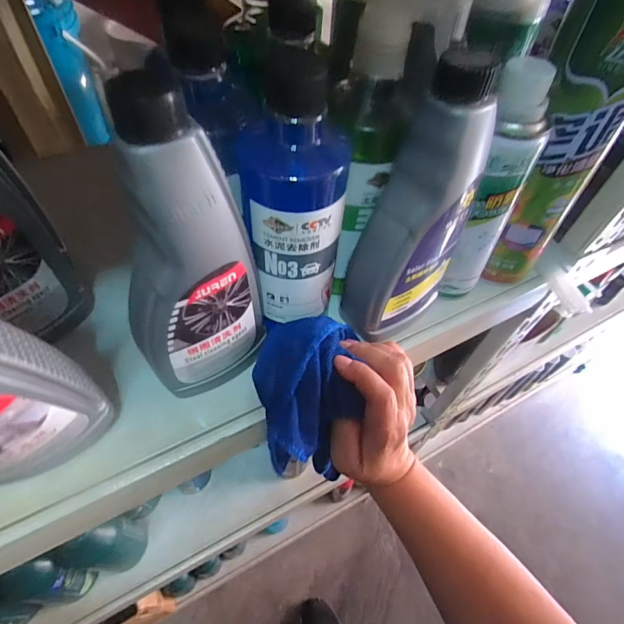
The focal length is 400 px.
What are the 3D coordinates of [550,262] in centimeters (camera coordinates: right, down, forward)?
(22.5, -4.7, 37.9)

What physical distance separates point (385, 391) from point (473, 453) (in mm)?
1313

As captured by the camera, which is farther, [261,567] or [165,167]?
[261,567]

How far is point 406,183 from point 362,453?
0.19 m

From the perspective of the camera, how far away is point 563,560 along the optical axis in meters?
1.35

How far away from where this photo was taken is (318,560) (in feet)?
3.98

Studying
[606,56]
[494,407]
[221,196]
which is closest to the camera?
[221,196]

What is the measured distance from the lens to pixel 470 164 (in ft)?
0.77

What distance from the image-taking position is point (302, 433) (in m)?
0.27

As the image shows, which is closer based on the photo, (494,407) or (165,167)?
(165,167)

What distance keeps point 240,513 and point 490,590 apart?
1.498 ft

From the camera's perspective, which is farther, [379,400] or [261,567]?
[261,567]

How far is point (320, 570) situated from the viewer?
3.932ft

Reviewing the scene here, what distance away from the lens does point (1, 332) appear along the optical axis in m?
0.18

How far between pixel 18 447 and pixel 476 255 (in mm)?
331

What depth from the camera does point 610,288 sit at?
2.789 ft

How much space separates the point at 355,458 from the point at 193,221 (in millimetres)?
205

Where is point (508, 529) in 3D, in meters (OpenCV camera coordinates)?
(0.672, 0.742, 1.370)

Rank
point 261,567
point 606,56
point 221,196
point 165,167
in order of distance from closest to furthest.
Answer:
point 165,167 → point 221,196 → point 606,56 → point 261,567

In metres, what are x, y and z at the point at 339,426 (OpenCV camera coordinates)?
(0.021, 0.085, 0.299)

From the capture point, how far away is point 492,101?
0.22m

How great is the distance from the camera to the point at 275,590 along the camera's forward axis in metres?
1.17

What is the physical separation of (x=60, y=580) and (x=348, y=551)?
0.93m
